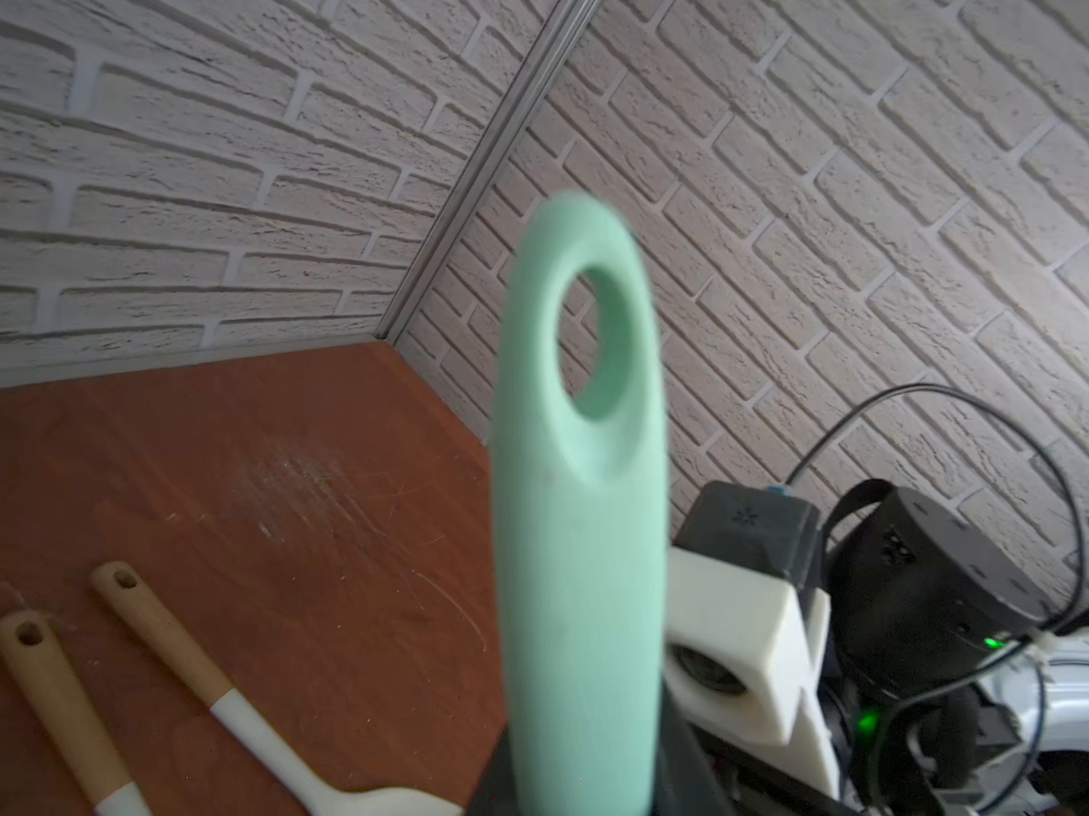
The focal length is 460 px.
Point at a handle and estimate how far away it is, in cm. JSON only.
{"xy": [114, 579], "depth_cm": 27.9}
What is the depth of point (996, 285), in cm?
48.7
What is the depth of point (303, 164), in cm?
43.2
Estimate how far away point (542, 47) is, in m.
0.50
